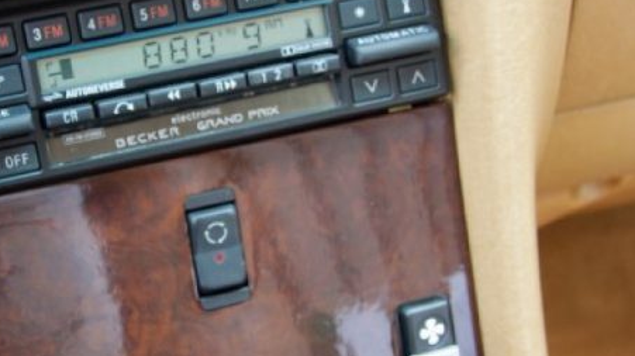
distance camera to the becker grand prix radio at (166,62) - 59.5cm
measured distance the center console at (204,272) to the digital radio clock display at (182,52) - 7.7cm
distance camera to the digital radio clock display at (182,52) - 59.7cm
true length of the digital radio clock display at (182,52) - 9.9cm
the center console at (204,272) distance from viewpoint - 61.5cm
